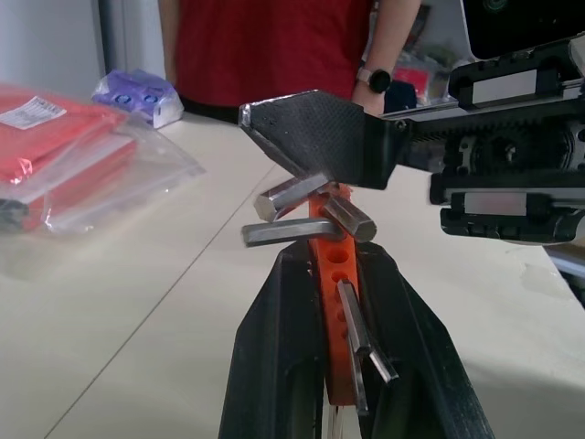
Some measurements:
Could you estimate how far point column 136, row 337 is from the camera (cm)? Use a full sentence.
The z-distance from the camera to point column 136, row 337 is 24.6 cm.
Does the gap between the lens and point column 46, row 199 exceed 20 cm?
yes
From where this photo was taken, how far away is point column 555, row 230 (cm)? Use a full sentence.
The distance from the camera to point column 555, row 230 is 10.0 cm.
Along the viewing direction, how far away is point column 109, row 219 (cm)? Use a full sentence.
Point column 109, row 219 has a depth from the camera of 35.3 cm.
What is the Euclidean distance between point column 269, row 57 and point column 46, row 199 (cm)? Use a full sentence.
distance from point column 269, row 57 to point column 46, row 199 is roughly 46.0 cm
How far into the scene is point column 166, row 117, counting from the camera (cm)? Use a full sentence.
The picture puts point column 166, row 117 at a depth of 59.4 cm.
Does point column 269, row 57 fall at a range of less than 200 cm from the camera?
yes
